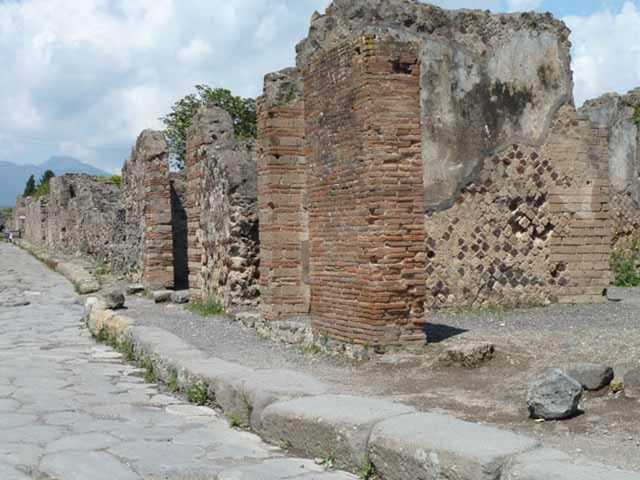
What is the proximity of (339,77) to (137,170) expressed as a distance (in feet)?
28.6

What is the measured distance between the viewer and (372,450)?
3869mm

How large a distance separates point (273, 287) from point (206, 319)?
1.73 m

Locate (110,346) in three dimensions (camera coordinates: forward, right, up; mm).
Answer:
(8641, -2113, -1074)

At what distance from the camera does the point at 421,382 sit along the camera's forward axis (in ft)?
19.0

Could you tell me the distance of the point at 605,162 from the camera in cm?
1025

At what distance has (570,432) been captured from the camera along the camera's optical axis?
424 cm

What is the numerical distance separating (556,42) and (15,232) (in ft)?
132

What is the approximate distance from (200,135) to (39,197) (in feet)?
87.6

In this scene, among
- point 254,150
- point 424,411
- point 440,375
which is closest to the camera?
point 424,411

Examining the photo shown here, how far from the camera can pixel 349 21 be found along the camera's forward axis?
31.0 feet

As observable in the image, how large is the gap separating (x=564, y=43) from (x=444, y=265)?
3.17 metres

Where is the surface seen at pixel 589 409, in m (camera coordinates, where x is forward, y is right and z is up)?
(4.62, 1.45, -0.92)

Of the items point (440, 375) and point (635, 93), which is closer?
point (440, 375)

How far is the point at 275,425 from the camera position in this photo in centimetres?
458

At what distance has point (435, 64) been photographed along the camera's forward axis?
9516mm

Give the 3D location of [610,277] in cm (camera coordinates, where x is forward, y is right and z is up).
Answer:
(1181, 400, -52)

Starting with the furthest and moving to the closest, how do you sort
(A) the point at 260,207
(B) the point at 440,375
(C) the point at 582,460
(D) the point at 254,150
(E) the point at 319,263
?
(D) the point at 254,150 → (A) the point at 260,207 → (E) the point at 319,263 → (B) the point at 440,375 → (C) the point at 582,460

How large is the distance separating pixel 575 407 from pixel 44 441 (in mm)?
2800

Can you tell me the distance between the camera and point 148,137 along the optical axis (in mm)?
14062

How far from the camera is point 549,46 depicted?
1016cm

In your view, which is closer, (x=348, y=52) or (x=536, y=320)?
(x=348, y=52)
